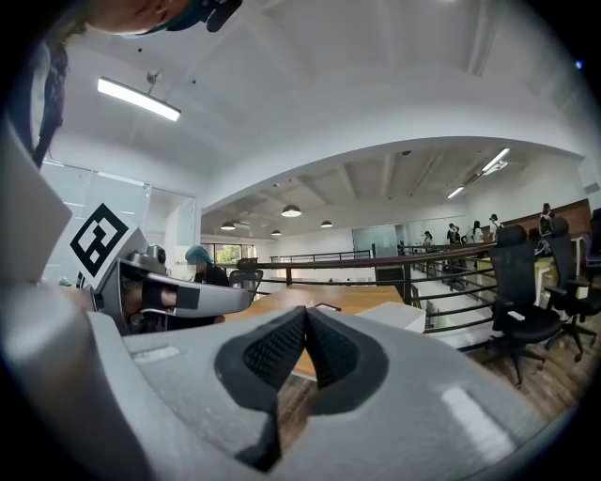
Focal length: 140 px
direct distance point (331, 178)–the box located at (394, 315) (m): 4.25
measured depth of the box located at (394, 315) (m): 0.46
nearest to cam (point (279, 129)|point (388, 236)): point (279, 129)
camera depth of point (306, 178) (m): 3.99
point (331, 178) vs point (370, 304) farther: point (331, 178)
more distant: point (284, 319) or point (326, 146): point (326, 146)
